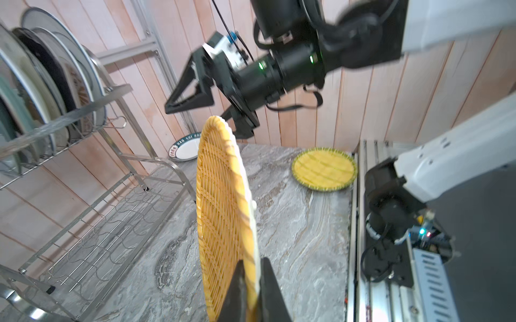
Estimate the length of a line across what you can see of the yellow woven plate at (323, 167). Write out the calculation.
Physical size ≈ 18.1 cm
Opposite edges: (291, 169), (356, 169)
Size in pixels = 356 - 291 = 65 px
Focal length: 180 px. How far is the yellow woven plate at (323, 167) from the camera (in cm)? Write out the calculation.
Depth = focal length · physical size / size in pixels = 180 · 18.1 / 65 = 50.1 cm
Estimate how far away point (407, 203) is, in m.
0.291
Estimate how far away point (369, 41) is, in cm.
18.0
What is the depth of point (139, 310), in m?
0.359
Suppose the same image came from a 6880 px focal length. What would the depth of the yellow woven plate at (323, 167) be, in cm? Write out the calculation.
Depth = focal length · physical size / size in pixels = 6880 · 18.1 / 65 = 1915.8 cm
